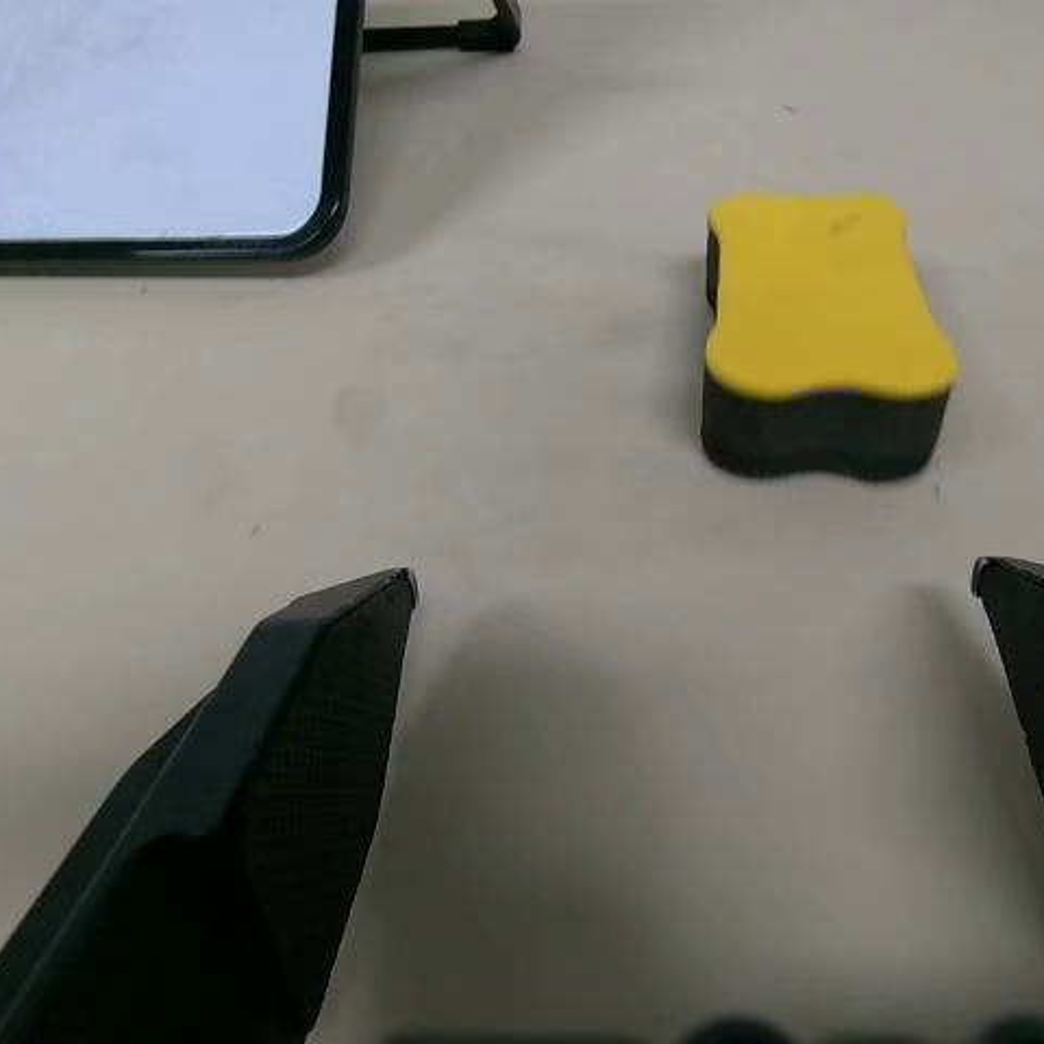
Q1. How far into the scene is the yellow eraser, counting from the camera, in mm? Answer in a sentence.
A1. The yellow eraser lies at roughly 121 mm from the camera.

Q2. Can you estimate how wide the yellow eraser actually is, in mm? Answer in a sentence.
A2. The yellow eraser is roughly 33 mm across.

